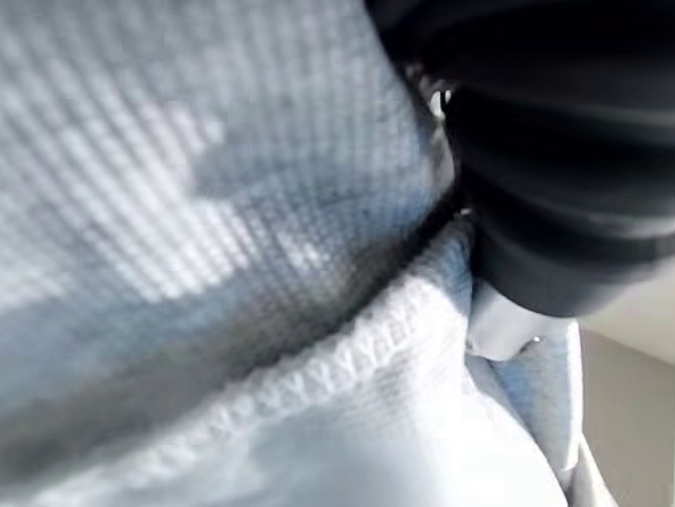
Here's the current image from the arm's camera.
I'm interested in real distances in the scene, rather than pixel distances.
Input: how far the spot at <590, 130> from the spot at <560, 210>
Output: Roughly 15 mm.
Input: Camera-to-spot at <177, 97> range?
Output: Roughly 65 mm.
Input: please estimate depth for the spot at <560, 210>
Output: Roughly 75 mm.
